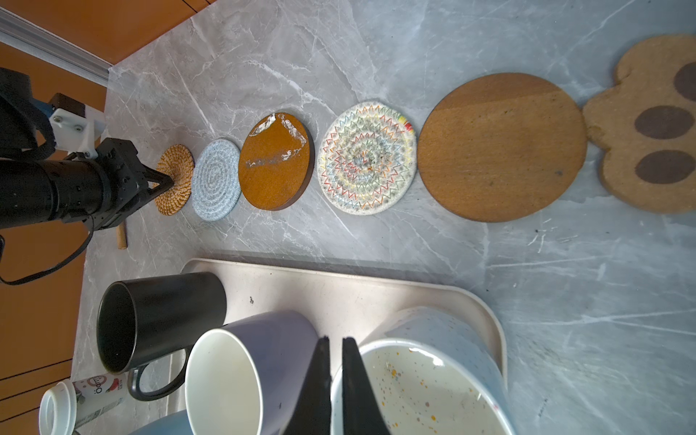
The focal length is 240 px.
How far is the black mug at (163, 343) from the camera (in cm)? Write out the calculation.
Physical size ~ 12.8 cm
Endpoints: (156, 277), (169, 393)
Apparent size = sqrt((169 - 156)**2 + (393 - 277)**2) = 117 px
Depth = focal length * physical size / apparent size = 240 * 12.8 / 117 = 26.3 cm
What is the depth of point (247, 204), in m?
0.314
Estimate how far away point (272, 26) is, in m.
0.329
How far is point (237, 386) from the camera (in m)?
0.227
